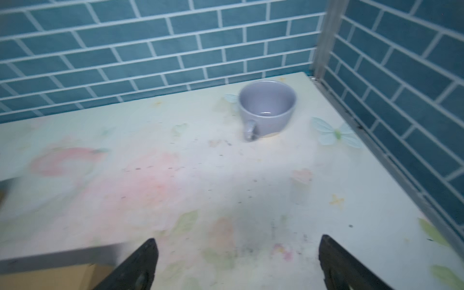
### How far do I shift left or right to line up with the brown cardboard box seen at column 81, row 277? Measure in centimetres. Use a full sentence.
The TCP must translate sideways to align with the brown cardboard box, by 19.4 cm to the left.

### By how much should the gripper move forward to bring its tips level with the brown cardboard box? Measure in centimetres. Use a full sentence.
The axial distance from the jaws to the brown cardboard box is 5.7 cm.

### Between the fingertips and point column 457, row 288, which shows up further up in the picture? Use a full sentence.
In the picture, the fingertips appear further up.

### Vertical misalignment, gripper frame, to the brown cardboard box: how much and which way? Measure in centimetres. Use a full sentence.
Measured in the wrist cam image, the brown cardboard box's vertical distance from the end effector's aim line is 13.6 cm down.

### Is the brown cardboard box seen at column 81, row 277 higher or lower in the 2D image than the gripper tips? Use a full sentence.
The brown cardboard box seen at column 81, row 277 is lower in the 2D image.

